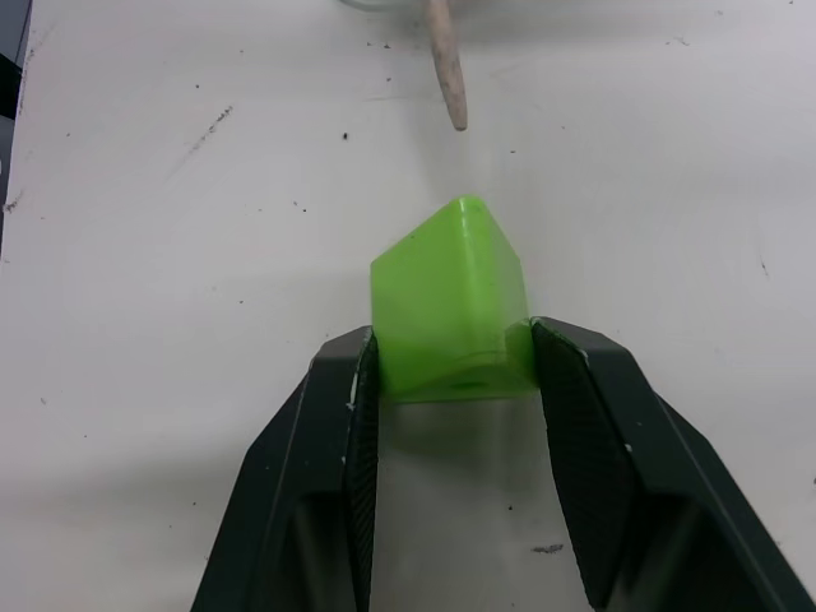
Q1. What width must the gripper clear to close on the light green block, in millimeters? Roughly is fine. Answer in JSON.
A1. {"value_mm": 29}

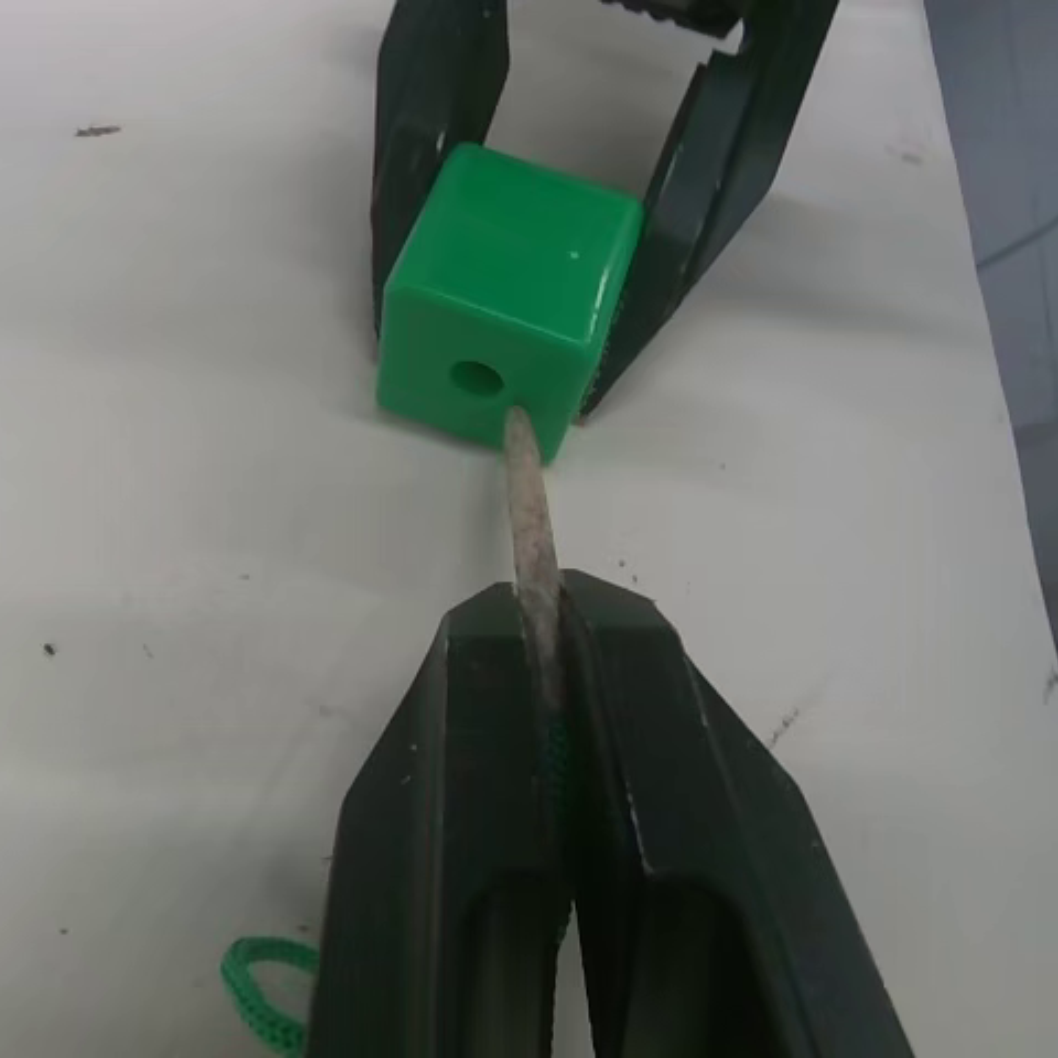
Q2. What width must the gripper clear to close on the dark green block, in millimeters? Roughly is fine. Answer in JSON.
A2. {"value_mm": 29}

